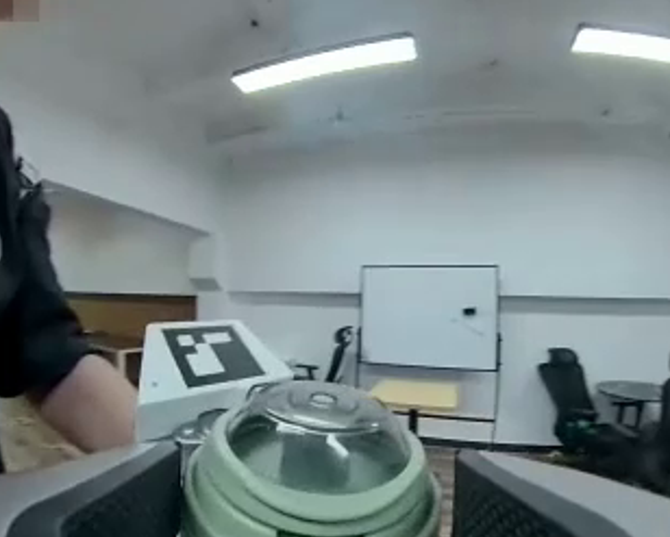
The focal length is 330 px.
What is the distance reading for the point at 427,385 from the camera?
2.480m

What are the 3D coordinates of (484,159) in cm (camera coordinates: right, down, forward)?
(143.7, -106.1, 299.0)

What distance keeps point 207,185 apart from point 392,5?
256.9cm

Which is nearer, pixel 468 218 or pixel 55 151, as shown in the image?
pixel 55 151

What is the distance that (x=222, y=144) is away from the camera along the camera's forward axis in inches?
141.72

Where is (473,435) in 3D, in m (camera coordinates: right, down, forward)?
(1.328, 1.562, 2.755)

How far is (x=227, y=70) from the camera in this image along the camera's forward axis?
8.960 ft

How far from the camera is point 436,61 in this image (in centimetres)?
252.3

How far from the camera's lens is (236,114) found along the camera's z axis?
3.343m

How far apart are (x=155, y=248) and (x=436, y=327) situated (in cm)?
359.2

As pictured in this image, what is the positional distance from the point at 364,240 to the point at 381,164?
809 mm

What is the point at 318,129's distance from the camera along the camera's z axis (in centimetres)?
334.6

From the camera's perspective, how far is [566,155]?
9.004 ft

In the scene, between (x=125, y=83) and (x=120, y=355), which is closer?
(x=125, y=83)

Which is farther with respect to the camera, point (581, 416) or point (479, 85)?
point (479, 85)

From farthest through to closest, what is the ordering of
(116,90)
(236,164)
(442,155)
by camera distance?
(236,164), (442,155), (116,90)

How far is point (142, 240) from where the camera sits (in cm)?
411.7

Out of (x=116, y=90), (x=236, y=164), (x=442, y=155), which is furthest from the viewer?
(x=236, y=164)

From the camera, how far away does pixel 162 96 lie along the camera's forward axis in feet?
9.489

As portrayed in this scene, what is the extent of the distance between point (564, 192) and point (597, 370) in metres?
1.659

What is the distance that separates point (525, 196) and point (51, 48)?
4172 millimetres

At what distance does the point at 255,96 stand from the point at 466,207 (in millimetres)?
2334

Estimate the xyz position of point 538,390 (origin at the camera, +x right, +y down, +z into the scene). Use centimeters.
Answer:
(186.8, 107.6, 261.4)
